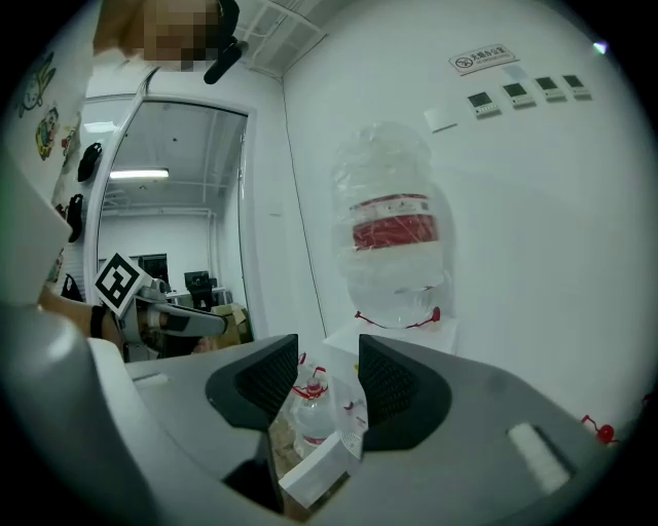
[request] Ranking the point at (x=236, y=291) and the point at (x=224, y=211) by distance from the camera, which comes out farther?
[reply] Ranking the point at (x=236, y=291) and the point at (x=224, y=211) by depth, the farther comes out as the point at (x=224, y=211).
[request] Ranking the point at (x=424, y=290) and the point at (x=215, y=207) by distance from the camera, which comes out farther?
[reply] Ranking the point at (x=424, y=290) and the point at (x=215, y=207) by depth, the farther comes out as the point at (x=215, y=207).
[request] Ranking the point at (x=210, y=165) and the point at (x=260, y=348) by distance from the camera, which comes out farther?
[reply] Ranking the point at (x=210, y=165) and the point at (x=260, y=348) by depth, the farther comes out as the point at (x=210, y=165).
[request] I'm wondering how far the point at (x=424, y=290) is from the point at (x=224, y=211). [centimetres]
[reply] The point at (x=224, y=211) and the point at (x=424, y=290) sit about 435 cm from each other.
